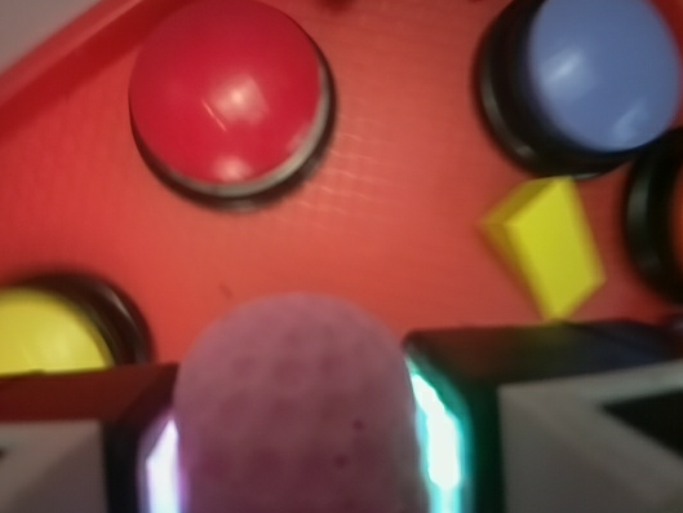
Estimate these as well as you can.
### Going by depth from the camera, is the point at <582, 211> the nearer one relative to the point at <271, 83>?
No

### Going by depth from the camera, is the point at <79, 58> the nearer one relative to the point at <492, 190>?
Yes

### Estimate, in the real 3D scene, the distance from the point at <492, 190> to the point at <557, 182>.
Approximately 2.8 cm

